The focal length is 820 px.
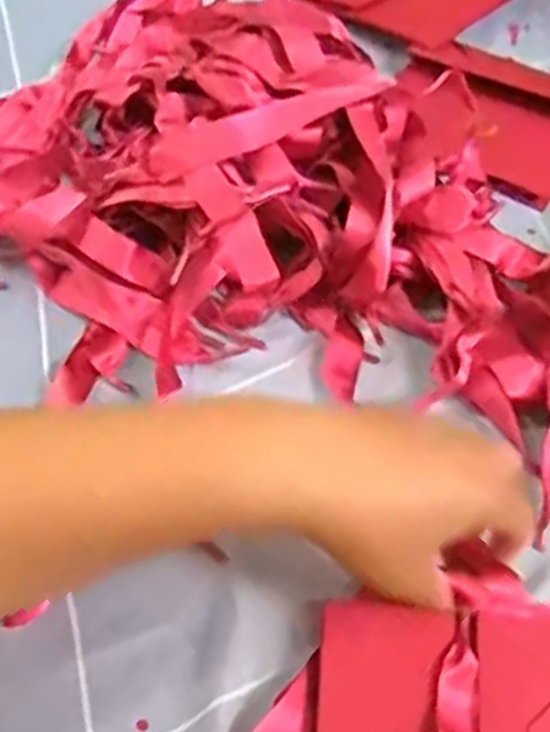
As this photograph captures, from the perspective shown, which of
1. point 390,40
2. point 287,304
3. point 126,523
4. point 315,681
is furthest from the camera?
point 390,40

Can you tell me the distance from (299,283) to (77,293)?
0.130m

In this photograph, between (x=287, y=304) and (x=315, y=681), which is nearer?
(x=315, y=681)

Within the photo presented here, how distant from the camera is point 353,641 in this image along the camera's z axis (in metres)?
0.356

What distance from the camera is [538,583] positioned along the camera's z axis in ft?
1.303

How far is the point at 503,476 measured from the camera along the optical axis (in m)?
0.357

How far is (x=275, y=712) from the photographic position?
0.340m

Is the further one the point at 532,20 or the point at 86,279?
the point at 532,20

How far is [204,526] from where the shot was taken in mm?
310

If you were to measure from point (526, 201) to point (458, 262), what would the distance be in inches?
4.19

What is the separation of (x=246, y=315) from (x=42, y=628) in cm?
20.2

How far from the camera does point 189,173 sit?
1.506ft

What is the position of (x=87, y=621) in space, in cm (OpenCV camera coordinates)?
(-8.8, 12.1, 37.5)

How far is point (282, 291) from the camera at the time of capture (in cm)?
48.6

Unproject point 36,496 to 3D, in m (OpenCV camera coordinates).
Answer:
(-0.087, 0.047, 0.294)

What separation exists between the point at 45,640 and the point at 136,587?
4.9 cm

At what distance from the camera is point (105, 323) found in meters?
0.475

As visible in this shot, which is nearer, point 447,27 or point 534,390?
point 534,390

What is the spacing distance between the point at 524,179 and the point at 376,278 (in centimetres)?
18.3

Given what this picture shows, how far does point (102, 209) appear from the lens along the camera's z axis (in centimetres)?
46.8

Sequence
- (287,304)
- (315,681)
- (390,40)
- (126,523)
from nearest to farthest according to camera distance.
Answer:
1. (126,523)
2. (315,681)
3. (287,304)
4. (390,40)

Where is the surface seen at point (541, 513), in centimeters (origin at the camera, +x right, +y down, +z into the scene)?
(13.6, 7.5, 41.5)

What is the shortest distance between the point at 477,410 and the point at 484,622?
134 mm
